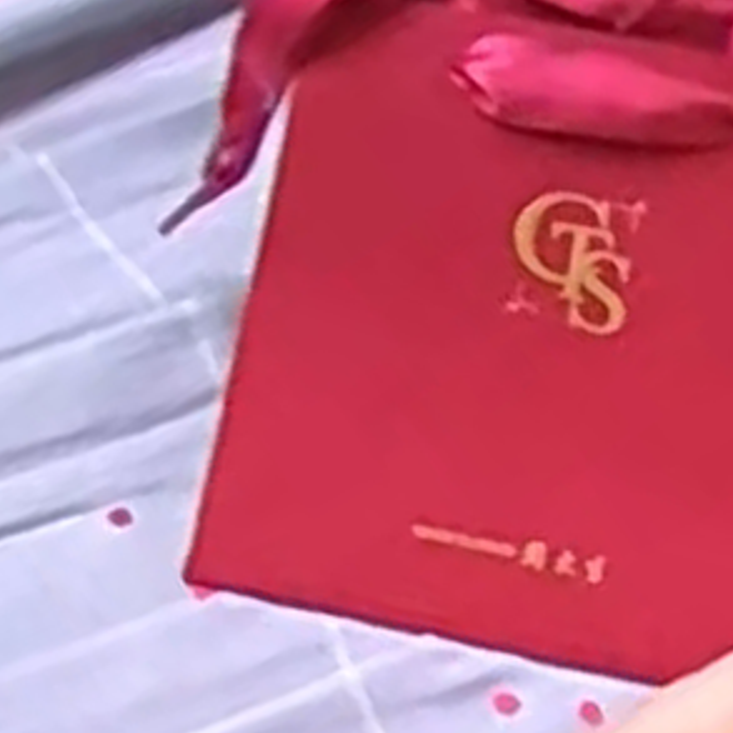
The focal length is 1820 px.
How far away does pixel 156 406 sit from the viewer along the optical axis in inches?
17.05

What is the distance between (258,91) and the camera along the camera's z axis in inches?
16.67

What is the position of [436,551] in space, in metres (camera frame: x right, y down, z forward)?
(0.015, 0.040, 0.401)

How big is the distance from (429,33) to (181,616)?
0.142 m

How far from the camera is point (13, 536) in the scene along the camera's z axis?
0.405 meters

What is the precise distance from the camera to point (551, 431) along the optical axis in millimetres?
406

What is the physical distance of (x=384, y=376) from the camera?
0.405 metres

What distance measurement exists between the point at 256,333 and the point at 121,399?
44 mm

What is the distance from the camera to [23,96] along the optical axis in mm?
505

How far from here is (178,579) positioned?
1.306ft

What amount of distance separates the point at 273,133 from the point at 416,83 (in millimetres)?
35

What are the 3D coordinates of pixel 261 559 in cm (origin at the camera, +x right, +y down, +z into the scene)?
(-2.3, 4.2, 39.8)

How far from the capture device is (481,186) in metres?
0.414

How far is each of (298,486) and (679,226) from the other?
0.104 metres

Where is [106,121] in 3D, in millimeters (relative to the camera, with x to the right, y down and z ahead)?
(-73, -69, 506)

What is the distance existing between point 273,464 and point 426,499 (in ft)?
0.112

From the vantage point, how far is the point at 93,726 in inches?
14.67

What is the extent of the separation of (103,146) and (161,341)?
0.081m
